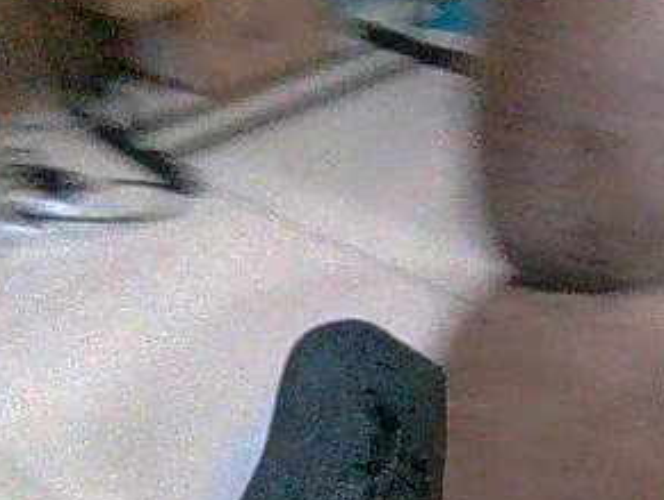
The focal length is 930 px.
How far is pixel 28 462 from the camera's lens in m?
1.16

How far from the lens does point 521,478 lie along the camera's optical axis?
506 mm

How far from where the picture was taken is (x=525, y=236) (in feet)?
2.08

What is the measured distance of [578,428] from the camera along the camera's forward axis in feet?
1.70

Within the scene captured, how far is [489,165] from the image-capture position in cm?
62.6

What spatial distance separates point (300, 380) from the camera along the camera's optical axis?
3.19 inches

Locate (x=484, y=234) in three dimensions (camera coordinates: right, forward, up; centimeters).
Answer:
(11.4, 67.5, 1.2)

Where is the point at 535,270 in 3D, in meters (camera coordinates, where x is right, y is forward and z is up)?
(0.147, 0.653, -0.015)

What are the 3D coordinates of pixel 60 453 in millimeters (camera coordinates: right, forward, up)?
(-314, 1157, -242)

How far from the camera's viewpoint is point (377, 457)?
2.75 inches

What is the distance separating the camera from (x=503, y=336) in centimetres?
62.5

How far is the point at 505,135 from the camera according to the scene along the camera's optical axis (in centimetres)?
60.9
